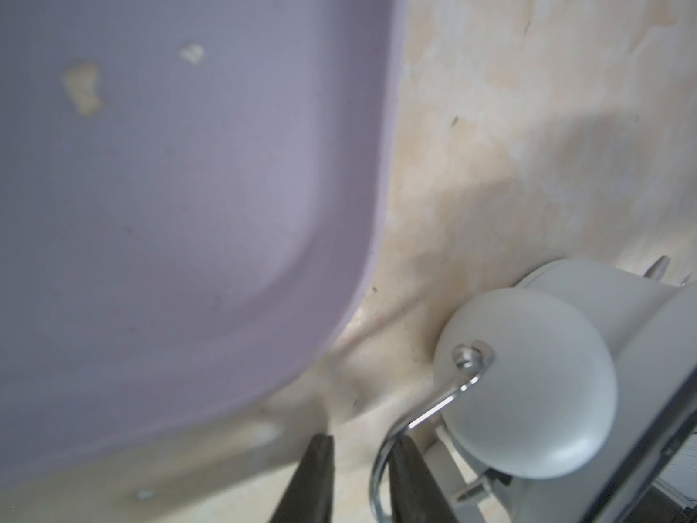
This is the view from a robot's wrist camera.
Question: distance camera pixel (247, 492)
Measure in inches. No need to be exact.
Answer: 3 inches.

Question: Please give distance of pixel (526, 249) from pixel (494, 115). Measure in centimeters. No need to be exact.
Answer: 5 centimeters.

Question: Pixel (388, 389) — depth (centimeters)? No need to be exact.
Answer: 10 centimeters.

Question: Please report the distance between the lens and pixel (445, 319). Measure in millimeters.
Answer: 100 millimeters.

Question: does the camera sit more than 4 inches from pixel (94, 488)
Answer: Nope.

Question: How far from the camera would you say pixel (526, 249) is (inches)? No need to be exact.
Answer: 4 inches.

